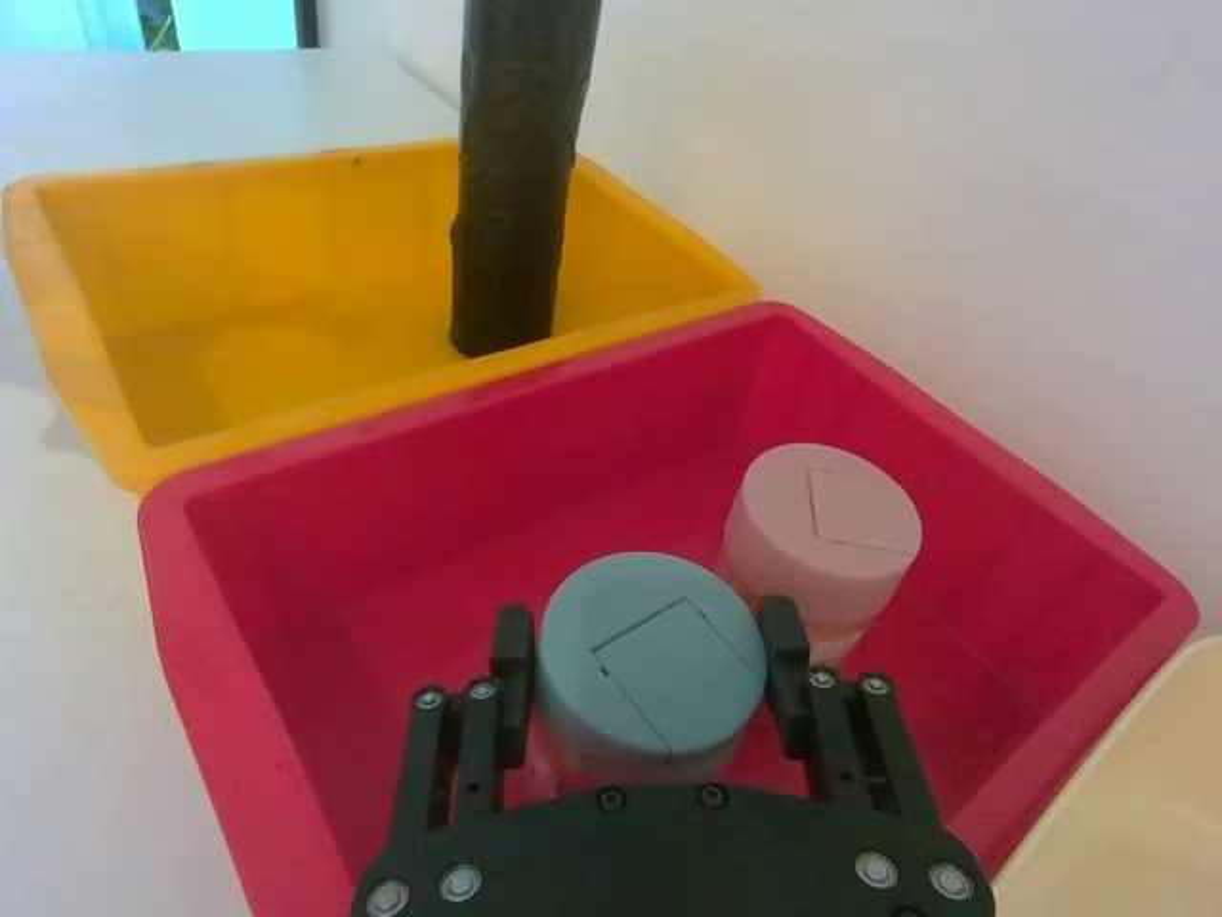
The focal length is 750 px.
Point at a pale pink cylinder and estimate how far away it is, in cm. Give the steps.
Pixel: (827, 524)
Edges: (747, 472), (889, 600)
Span in the image = sqrt((889 - 747)^2 + (600 - 472)^2) = 191 px
Actual span ≈ 4.7 cm
Depth = focal length * actual span / span in the image = 750 * 4.7 / 191 = 18.5 cm
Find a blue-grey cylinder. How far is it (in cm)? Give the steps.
Pixel: (652, 658)
Edges: (537, 663), (764, 663)
Span in the image = 764 - 537 = 227 px
Actual span ≈ 4.8 cm
Depth = focal length * actual span / span in the image = 750 * 4.8 / 227 = 15.9 cm
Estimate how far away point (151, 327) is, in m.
0.32
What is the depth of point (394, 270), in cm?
37.0
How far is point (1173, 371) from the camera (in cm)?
24.9
